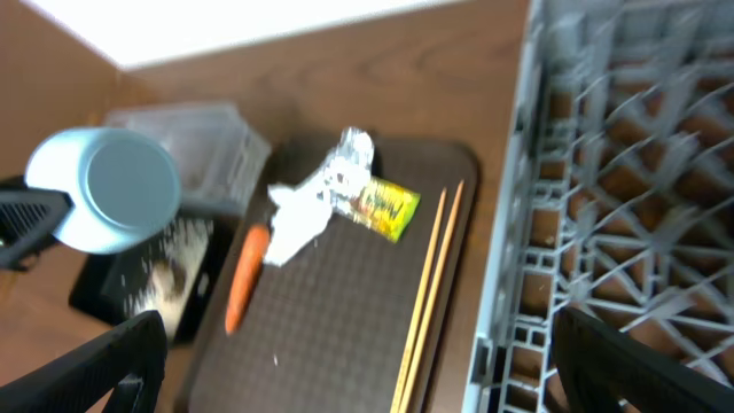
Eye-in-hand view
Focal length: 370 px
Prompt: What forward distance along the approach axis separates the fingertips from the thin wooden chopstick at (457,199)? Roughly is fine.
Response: 29cm.

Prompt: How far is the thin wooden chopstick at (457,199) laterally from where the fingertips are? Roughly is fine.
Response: 10cm to the right.

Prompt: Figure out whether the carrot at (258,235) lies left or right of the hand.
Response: Left.

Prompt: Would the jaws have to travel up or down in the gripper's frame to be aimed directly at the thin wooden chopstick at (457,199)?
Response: Down.

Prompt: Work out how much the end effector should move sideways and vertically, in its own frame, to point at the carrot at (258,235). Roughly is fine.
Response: 14cm to the left; 16cm down.

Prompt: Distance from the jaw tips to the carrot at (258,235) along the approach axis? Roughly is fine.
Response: 35cm.

